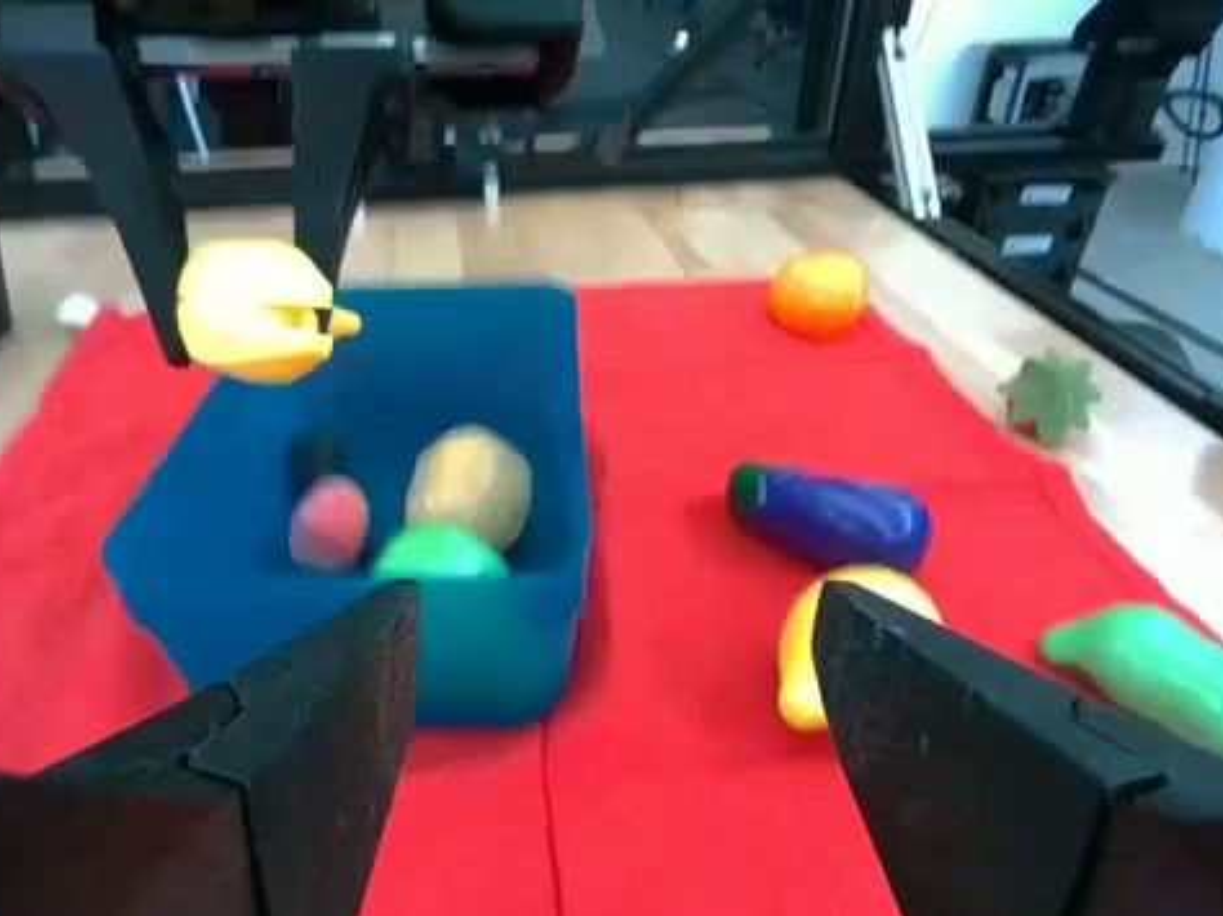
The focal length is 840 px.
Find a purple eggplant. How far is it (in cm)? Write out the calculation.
Position in the image: (839, 519)
Edges: (729, 505), (930, 540)
Span in the image = √((930 - 729)² + (540 - 505)²) = 204 px
Physical span ≈ 6.9 cm
Depth = focal length × physical span / span in the image = 840 × 6.9 / 204 = 28.4 cm
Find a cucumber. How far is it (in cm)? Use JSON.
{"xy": [1201, 687], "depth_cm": 22.4}
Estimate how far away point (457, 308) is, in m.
0.36
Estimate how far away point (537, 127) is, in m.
0.71
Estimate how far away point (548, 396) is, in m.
0.37
